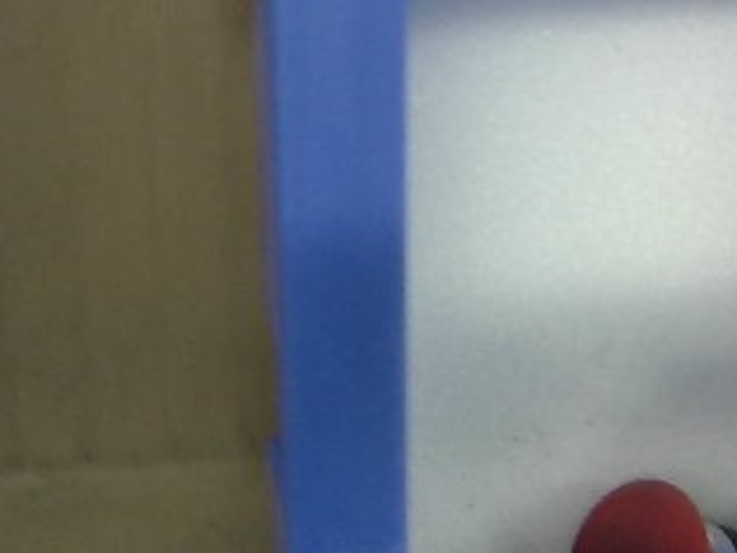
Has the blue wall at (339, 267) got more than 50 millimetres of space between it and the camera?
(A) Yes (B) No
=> A
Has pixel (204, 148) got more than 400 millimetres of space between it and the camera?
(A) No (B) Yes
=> A
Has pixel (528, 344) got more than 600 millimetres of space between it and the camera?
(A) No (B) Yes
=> A
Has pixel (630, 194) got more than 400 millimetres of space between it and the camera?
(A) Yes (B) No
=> B
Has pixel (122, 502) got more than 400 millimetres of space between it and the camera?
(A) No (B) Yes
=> A
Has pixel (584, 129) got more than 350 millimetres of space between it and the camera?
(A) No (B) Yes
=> A
